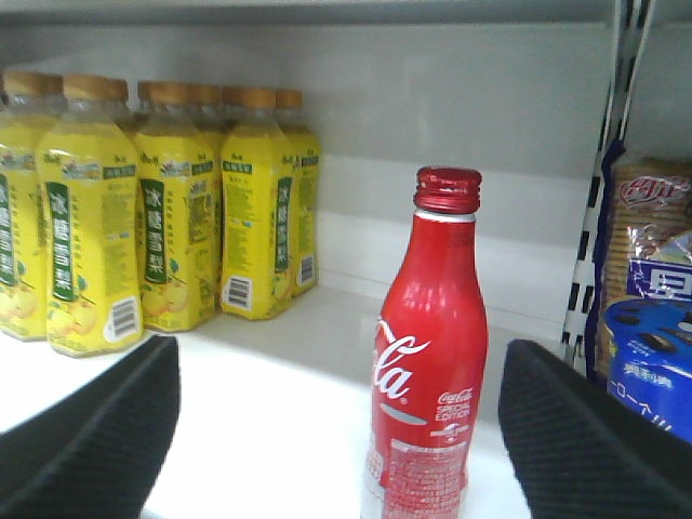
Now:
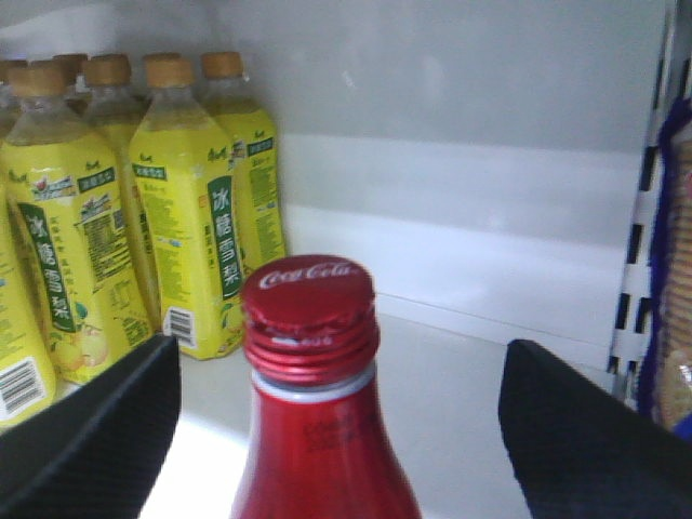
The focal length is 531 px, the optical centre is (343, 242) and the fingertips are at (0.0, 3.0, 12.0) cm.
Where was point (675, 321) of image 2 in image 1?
[611, 282]
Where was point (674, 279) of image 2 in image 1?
[610, 255]
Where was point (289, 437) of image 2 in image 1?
[437, 239]
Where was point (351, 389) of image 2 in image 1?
[468, 219]
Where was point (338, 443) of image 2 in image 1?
[459, 246]
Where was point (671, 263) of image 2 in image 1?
[609, 245]
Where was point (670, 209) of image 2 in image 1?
[608, 211]
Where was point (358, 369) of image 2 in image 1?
[471, 210]
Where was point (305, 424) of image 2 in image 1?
[446, 232]
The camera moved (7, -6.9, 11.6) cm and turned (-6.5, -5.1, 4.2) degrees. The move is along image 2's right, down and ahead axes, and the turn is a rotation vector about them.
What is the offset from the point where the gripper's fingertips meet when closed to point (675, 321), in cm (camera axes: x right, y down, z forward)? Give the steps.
Same point in image 1: (611, 282)
Lens distortion: small
Corrected for the turn = (611, 282) rotated by (6.5, 5.1, -4.2) degrees = (673, 200)
Disparity in y = 200 - 321 = -121 px
Pixels from centre = 200 - 242 = -42 px
Depth = (focal length · move down - pixels from centre · move ahead) / disparity = (531 · (-6.9) - (-42) · 11.6) / (-121) = (-3663.9 - (-487.2)) / (-121) = -3176.7 / (-121) = 26.3 cm
Right of the camera ≈ 16.3 cm
Down from the camera ≈ 3.9 cm
From the fingertips = (right, down, depth) - fingertips = (16.3, 3.9, 26.3) - (0.0, 3.0, 12.0) = (16.3, 0.9, 14.3) cm
Between the fingers? no
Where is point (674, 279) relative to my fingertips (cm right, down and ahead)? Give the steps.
Same point in image 1: (610, 255)
Lens distortion: small
Corrected for the turn = (610, 255) rotated by (6.5, 5.1, -4.2) degrees = (672, 171)
Disparity in y = 171 - 279 = -108 px
Pixels from centre = 171 - 242 = -71 px
Depth = (focal length · move down - pixels from centre · move ahead) / disparity = (531 · (-6.9) - (-71) · 11.6) / (-108) = (-3663.9 - (-823.6)) / (-108) = -2840.3 / (-108) = 26.3 cm
Right of the camera ≈ 16.2 cm
Down from the camera ≈ 1.8 cm
From the fingertips = (right, down, depth) - fingertips = (16.2, 1.8, 26.3) - (0.0, 3.0, 12.0) = (16.2, -1.2, 14.3) cm
Between the fingers? no
